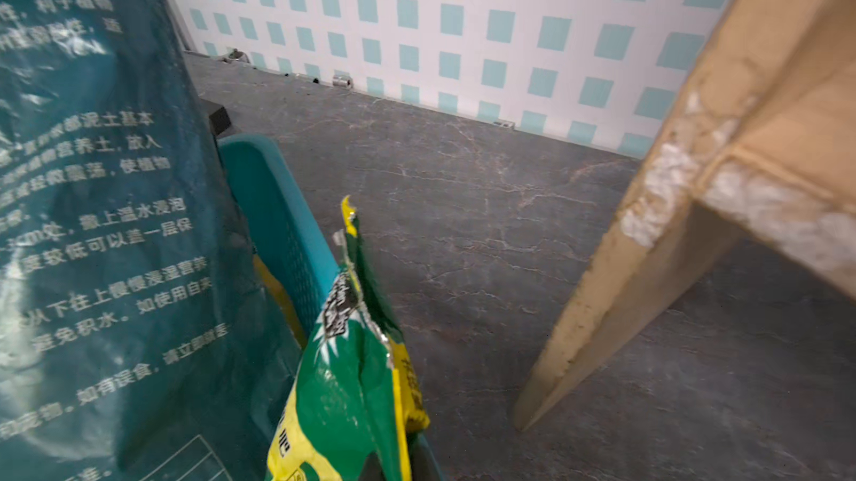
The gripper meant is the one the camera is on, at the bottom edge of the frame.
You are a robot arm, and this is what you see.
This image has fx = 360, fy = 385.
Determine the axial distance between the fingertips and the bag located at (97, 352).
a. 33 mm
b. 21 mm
a. 33 mm
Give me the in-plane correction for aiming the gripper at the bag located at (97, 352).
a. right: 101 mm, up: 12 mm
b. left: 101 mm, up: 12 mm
b. left: 101 mm, up: 12 mm
